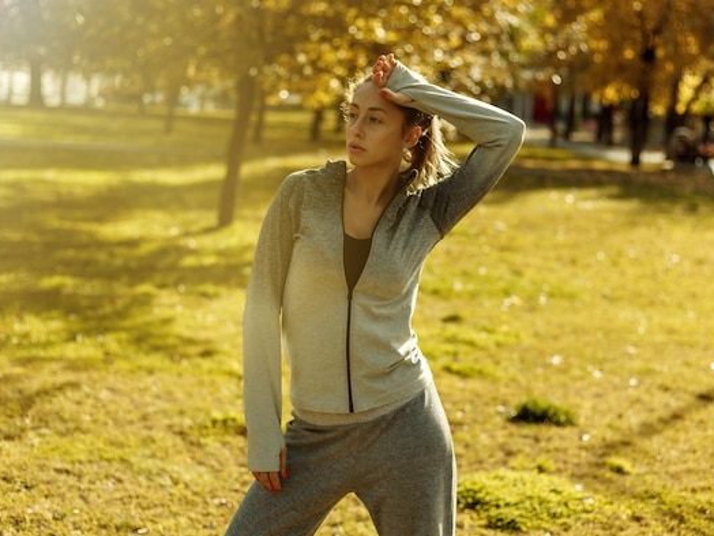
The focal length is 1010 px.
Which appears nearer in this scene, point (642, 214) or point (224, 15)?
point (224, 15)

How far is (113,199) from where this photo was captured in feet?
60.0

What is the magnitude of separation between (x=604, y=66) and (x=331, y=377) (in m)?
26.6

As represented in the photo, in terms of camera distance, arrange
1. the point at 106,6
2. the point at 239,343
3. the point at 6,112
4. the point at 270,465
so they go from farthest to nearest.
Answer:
1. the point at 6,112
2. the point at 106,6
3. the point at 239,343
4. the point at 270,465

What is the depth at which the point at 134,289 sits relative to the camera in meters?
10.7

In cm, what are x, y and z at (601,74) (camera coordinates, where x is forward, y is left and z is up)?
(2817, -685, 542)

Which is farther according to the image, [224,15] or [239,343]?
[224,15]

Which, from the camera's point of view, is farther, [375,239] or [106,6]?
[106,6]

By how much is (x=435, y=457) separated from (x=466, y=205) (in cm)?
76

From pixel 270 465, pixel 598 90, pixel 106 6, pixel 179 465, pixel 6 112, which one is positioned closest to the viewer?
pixel 270 465

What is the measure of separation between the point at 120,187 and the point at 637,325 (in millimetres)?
12777

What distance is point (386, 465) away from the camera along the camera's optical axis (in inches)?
114

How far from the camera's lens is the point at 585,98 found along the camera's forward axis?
71.1 m

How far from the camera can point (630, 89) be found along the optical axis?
2835cm

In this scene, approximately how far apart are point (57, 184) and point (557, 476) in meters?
16.1

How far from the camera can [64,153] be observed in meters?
27.1

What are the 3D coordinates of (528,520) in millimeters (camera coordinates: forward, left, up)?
(5134, -872, -1285)

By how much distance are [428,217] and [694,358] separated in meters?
6.57

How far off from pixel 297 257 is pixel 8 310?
709cm

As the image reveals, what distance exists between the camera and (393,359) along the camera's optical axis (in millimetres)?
2893

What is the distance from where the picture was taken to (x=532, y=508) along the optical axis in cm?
527

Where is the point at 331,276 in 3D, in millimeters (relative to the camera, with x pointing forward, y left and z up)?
(2864, 71, -23)

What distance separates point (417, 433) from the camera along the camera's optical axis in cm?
291
